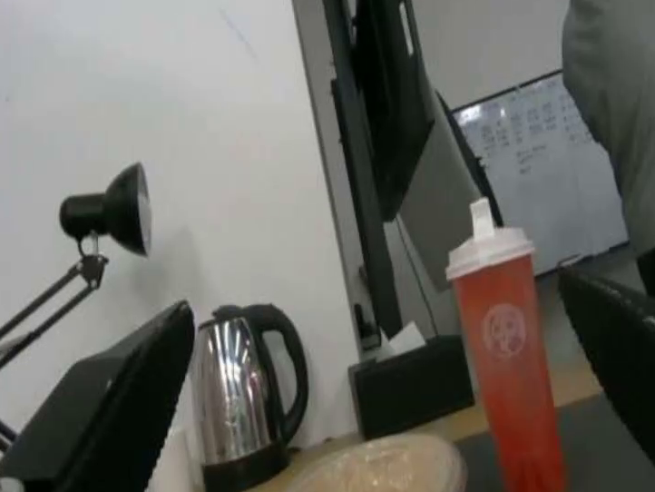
- the spot at [218, 151] z distance from camera: 36.9 inches
- the spot at [385, 323] z distance from camera: 39.5 inches
- the spot at [385, 161] vs the spot at [526, 190] closest: the spot at [385, 161]
- deeper object, the spot at [417, 306] vs the spot at [332, 36]: the spot at [417, 306]
- estimated depth of the spot at [510, 4]: 119.6 inches
- the spot at [510, 4] distance from the spot at [218, 151]: 110.0 inches
